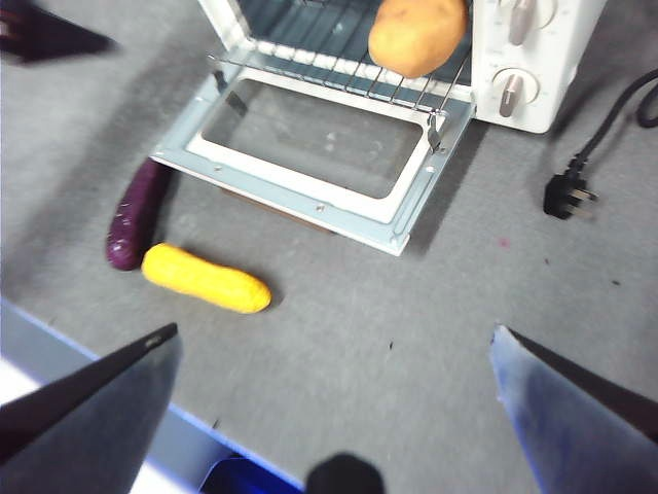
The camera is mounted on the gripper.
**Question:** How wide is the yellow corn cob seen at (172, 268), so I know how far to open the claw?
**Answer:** About 33 mm.

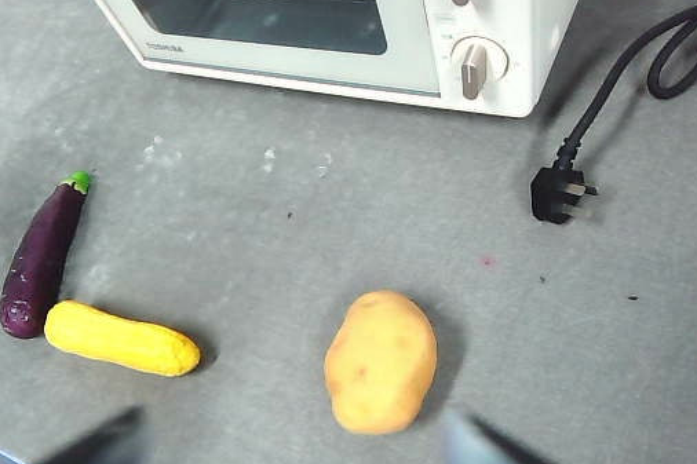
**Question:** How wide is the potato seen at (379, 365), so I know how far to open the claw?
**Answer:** About 63 mm.

